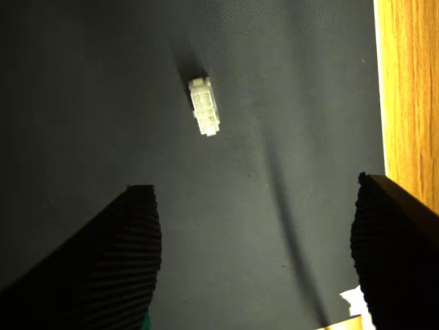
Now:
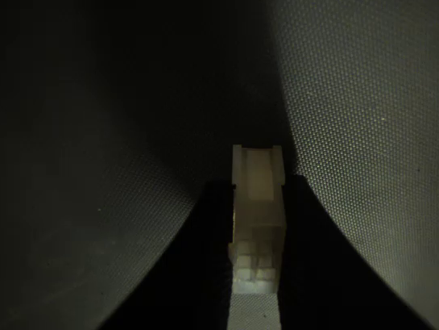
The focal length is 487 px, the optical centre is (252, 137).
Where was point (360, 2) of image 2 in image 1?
out of view
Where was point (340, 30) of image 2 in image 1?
[203, 11]
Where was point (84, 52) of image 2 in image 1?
[80, 38]
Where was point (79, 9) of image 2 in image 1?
[77, 16]
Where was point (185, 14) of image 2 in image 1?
[128, 13]
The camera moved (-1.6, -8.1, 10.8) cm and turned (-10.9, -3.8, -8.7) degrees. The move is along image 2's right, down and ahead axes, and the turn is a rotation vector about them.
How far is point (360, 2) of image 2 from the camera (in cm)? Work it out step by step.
Same point in image 1: out of view, so can't triangulate
Estimated depth ≈ 10.6 cm
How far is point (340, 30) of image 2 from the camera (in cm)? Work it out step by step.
Same point in image 1: (203, 11)
Lens distortion: small
Corrected for the turn = (203, 11) rotated by (10.9, 3.8, 8.7) degrees = (261, -97)
Parallax in y = -97 - 30 = -127 px
Pixels from centre = -97 - 137 = -234 px
Depth = (focal length · move down - pixels from centre · move ahead) / parallax = (487 · (-8.1) - (-234) · 10.8) / (-127) = (-3944.7 - (-2527.2)) / (-127) = -1417.5 / (-127) = 11.2 cm
